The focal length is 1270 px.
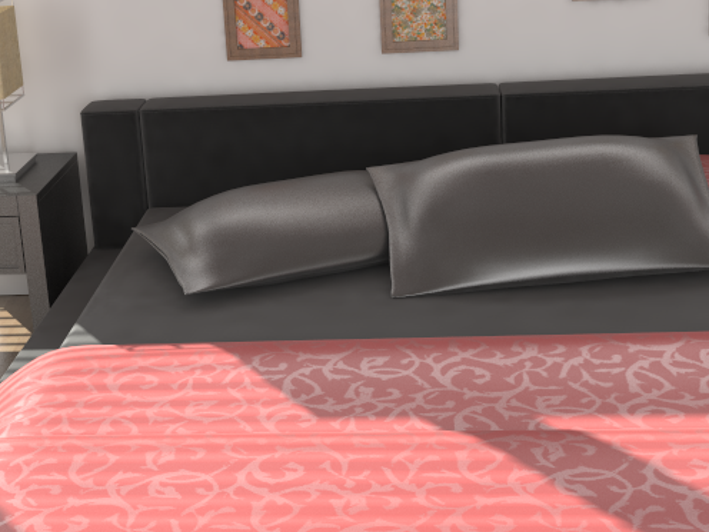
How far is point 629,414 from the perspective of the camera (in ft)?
6.69

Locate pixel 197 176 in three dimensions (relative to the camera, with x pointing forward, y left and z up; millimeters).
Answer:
(3262, 406, 231)

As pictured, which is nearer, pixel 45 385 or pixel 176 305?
pixel 45 385

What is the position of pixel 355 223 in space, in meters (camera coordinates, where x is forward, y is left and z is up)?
(2.76, 0.00, 0.09)

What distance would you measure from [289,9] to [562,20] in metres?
0.70

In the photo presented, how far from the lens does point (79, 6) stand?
330 cm

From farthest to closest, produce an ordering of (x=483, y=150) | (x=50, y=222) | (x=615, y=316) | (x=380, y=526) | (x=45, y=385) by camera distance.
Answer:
(x=50, y=222), (x=483, y=150), (x=615, y=316), (x=45, y=385), (x=380, y=526)

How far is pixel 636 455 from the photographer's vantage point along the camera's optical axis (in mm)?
1869

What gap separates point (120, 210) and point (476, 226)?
1.10 metres

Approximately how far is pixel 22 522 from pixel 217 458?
305 mm

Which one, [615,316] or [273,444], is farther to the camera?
[615,316]

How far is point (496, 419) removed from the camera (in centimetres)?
204

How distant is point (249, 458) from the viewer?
74.6 inches

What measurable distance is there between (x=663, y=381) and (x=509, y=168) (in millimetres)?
709

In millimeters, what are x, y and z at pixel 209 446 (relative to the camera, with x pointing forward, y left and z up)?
(1936, 220, -273)

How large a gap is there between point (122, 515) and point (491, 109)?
1.73 m

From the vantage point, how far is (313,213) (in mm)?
2762

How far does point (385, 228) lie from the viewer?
2.76 meters

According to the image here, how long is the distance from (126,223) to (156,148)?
0.74 feet

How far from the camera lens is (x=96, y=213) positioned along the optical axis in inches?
130

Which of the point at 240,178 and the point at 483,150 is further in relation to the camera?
the point at 240,178

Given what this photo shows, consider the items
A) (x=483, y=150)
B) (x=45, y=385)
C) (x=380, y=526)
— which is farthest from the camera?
(x=483, y=150)

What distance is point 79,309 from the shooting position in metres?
2.95
